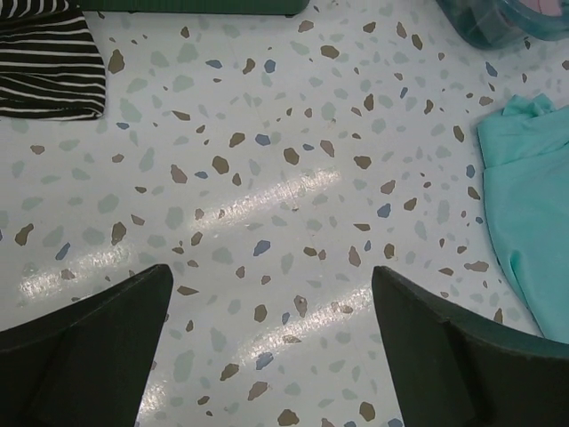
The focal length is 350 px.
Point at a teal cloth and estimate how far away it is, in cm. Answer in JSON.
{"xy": [524, 138], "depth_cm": 38.0}
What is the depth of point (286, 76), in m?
0.362
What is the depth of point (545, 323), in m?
0.368
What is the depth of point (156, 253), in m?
0.309
